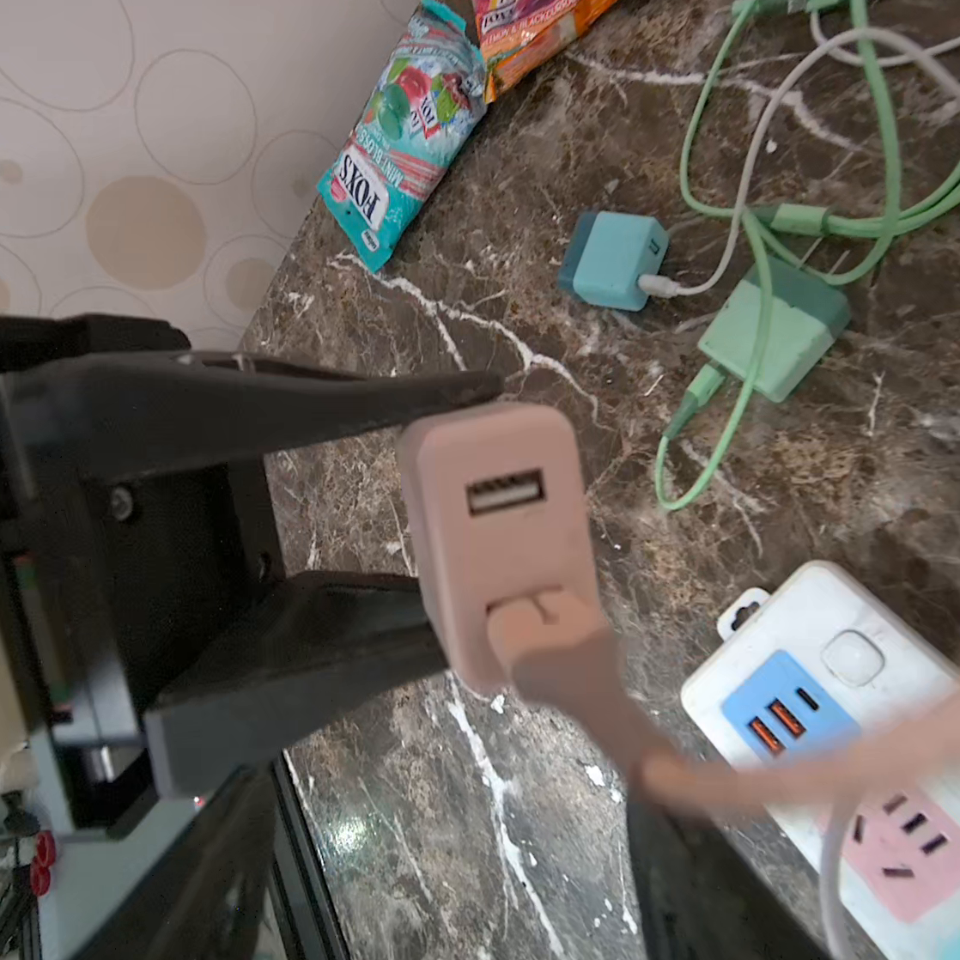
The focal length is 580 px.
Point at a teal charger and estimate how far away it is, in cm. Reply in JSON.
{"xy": [610, 258], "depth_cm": 29.8}
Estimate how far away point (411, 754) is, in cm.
36.1
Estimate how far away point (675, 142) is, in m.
0.315
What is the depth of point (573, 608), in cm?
8.6
